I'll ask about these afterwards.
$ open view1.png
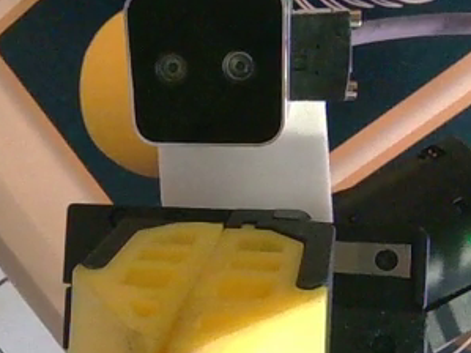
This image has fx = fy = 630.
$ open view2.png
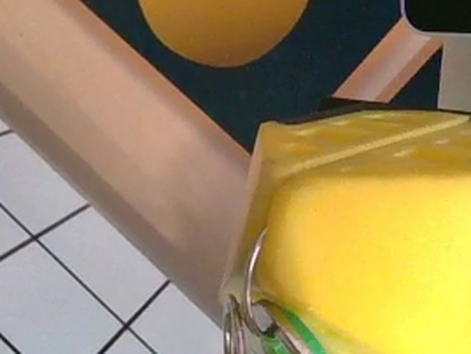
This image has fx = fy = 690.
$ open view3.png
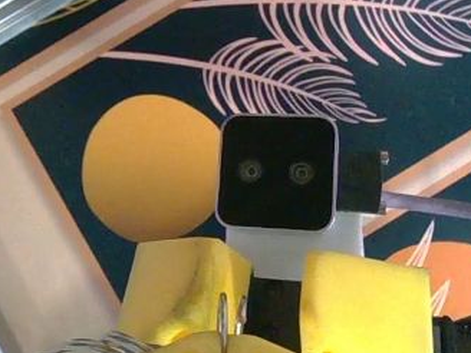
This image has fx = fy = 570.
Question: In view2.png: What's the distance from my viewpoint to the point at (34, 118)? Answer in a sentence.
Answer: The estimated depth of the point at (34, 118) from the camera is 72.0 centimeters.

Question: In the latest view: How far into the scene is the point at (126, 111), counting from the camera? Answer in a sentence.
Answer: The distance between the lens and the point at (126, 111) is 68.2 centimeters.

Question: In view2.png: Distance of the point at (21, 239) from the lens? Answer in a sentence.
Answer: The photo places the point at (21, 239) at a depth of 53.5 centimeters.

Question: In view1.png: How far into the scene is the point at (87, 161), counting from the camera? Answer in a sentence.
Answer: As far as I can tell, the point at (87, 161) is 66.8 centimeters from the camera.

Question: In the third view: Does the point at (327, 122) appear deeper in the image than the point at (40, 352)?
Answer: No

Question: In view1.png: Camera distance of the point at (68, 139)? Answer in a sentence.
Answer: The point at (68, 139) appears at a camera distance of 66.5 centimeters.

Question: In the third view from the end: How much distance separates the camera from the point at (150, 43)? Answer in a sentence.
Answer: From the lens, the point at (150, 43) is about 16.9 centimeters away.

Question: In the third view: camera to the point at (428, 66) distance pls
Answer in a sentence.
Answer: Along the camera's viewing axis, the point at (428, 66) is 68.3 centimeters out.

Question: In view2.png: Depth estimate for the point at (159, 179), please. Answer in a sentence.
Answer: The point at (159, 179) sits 70.9 centimeters from the camera.

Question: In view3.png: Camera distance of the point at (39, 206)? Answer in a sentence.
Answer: The depth at the point at (39, 206) is 67.6 centimeters.

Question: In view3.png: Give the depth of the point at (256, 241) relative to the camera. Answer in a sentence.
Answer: The photo places the point at (256, 241) at a depth of 20.4 centimeters.

